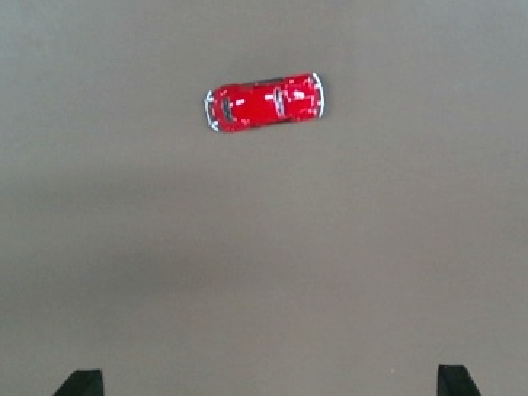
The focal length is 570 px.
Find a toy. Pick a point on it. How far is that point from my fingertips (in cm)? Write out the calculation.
Where the fingertips would meet: at (274, 378), depth: about 16.4 cm
Toy: at (264, 102), depth: about 54.3 cm
Ahead = object depth - fingertip depth = 54.3 - 16.4 = 37.9 cm
Right of the fingertips: about -3.4 cm
Down from the fingertips: about -12.2 cm
Straight-line distance = sqrt(ahead^2 + right^2 + down^2) = sqrt(37.9^2 + (-3.4)^2 + (-12.2)^2) = 40.0 cm
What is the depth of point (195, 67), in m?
0.562
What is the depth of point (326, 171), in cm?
58.3
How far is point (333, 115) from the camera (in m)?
0.572
